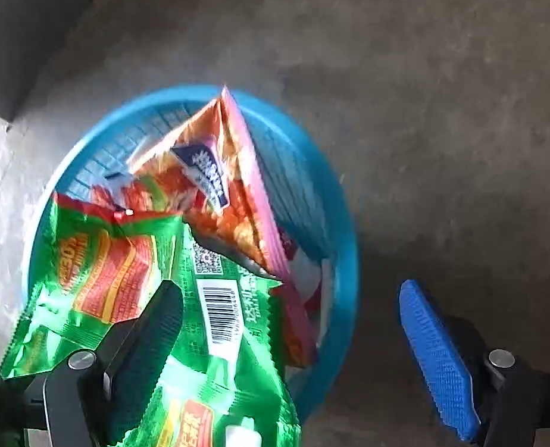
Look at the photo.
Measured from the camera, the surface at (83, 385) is seven centimetres away.
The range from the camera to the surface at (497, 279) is thirty-three centimetres.
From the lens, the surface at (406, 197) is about thirty-nine centimetres away.
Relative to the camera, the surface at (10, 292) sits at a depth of fifty-four centimetres.
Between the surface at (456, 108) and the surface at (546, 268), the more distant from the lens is the surface at (456, 108).
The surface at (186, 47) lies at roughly fifty-six centimetres from the camera.
